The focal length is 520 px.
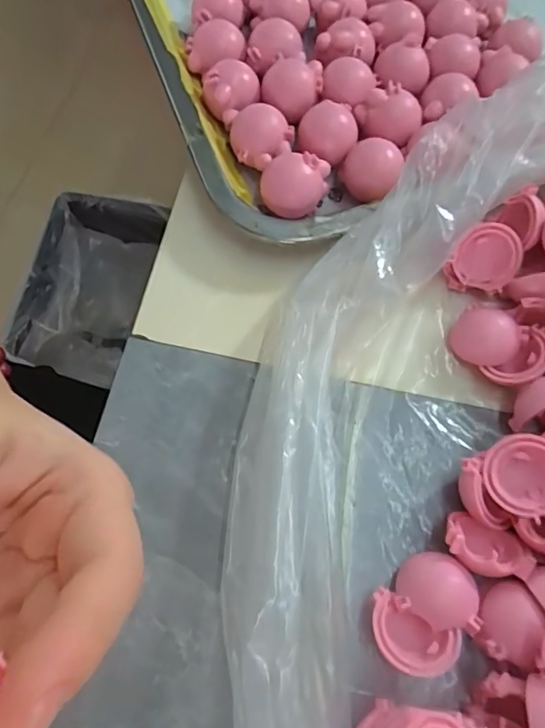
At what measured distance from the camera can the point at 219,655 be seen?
19.0 cm

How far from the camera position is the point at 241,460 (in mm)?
209

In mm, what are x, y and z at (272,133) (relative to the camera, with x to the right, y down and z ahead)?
(0, -113, 256)

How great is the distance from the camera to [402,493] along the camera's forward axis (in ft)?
0.708

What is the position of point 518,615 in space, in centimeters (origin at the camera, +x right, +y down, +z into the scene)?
(8.6, 8.7, 18.2)

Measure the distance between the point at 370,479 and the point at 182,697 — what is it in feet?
0.347

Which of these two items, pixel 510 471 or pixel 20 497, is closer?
pixel 20 497

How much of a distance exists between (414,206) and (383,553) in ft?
0.476

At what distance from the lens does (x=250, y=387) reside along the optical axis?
0.229 metres

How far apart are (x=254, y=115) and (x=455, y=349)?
14.9cm

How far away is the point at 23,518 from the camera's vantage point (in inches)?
5.66

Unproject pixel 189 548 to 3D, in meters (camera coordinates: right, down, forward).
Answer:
(-0.032, 0.071, 0.203)

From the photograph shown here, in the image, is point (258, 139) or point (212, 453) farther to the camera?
point (258, 139)

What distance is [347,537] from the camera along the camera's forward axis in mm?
207

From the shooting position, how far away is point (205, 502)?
0.211 metres

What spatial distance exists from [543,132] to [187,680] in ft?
0.855

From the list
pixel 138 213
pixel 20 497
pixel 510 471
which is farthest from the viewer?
pixel 138 213

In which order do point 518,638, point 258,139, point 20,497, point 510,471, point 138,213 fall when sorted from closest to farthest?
point 20,497 < point 518,638 < point 510,471 < point 258,139 < point 138,213

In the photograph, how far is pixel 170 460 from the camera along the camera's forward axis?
0.217 metres

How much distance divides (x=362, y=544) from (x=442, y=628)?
4.0cm

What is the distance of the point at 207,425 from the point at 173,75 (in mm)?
183

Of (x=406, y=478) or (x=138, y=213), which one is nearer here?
(x=406, y=478)

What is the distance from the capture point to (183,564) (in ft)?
0.655
